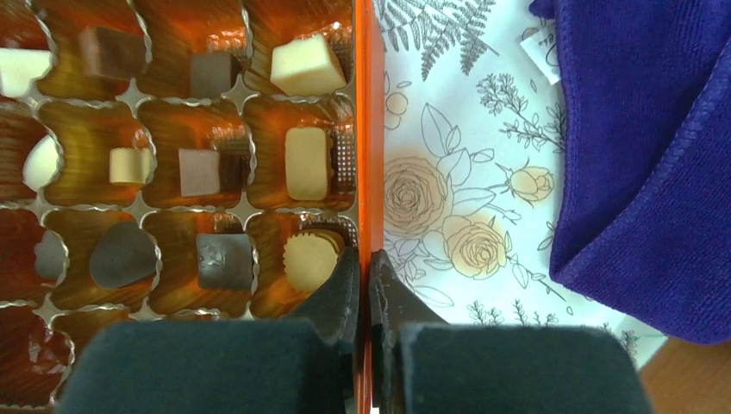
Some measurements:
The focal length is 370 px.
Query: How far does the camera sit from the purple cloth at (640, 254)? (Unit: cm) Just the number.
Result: 14.6
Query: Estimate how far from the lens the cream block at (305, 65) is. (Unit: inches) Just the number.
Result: 5.7
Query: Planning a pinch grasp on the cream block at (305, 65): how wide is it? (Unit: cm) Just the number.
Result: 2.7
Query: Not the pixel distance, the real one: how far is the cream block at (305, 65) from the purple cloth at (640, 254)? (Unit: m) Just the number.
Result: 0.152
